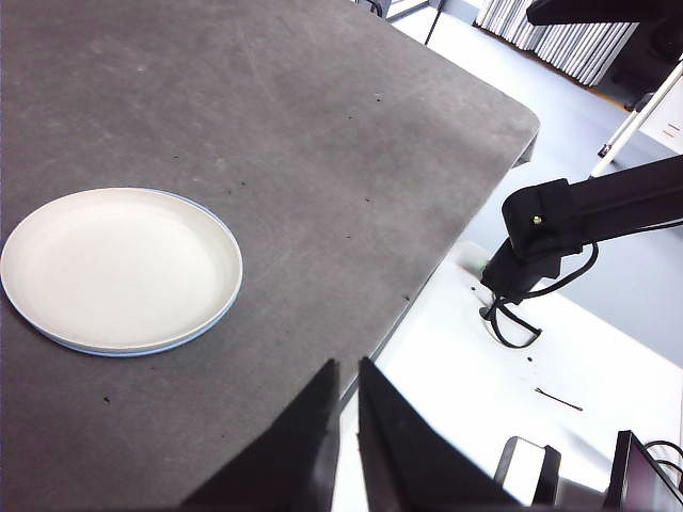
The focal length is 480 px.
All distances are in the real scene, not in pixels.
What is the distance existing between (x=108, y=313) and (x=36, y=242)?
0.334 feet

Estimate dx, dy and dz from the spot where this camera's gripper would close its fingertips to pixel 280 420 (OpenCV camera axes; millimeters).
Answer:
(-14, 1, -33)

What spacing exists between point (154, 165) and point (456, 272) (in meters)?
0.394

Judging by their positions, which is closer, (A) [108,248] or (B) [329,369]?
(B) [329,369]

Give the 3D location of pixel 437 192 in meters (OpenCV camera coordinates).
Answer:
(0.130, -0.095, 0.721)

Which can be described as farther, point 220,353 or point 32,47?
point 32,47

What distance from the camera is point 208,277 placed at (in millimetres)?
497

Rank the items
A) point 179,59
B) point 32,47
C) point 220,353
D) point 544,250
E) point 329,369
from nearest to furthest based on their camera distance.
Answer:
point 329,369 < point 220,353 < point 544,250 < point 32,47 < point 179,59

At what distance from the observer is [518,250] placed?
1.782 feet

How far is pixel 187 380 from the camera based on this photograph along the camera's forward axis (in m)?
0.431

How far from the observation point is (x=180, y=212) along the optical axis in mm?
535

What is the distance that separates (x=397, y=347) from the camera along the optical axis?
520mm

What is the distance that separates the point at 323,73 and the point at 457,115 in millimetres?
253

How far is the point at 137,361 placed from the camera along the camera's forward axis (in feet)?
1.407

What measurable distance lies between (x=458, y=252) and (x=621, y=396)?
252 mm

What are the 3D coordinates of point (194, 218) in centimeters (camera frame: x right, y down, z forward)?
(-17.1, -4.2, 53.5)

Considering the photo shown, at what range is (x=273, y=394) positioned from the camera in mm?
447

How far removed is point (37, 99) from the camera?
1.966ft

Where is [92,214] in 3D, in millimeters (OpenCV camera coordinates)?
(-266, -43, 504)

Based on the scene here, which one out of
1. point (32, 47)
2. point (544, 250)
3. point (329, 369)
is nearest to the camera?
point (329, 369)

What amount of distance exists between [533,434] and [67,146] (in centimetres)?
60.5

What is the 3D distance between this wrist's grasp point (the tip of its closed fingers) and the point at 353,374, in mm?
371

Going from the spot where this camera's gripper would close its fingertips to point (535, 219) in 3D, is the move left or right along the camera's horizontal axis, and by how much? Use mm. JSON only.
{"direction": "right", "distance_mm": 200}

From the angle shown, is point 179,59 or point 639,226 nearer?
point 639,226

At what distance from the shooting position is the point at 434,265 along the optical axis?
620 millimetres

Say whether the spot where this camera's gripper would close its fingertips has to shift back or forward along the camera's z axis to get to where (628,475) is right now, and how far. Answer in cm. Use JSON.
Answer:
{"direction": "forward", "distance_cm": 21.8}

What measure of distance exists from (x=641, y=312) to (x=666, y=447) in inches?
60.82
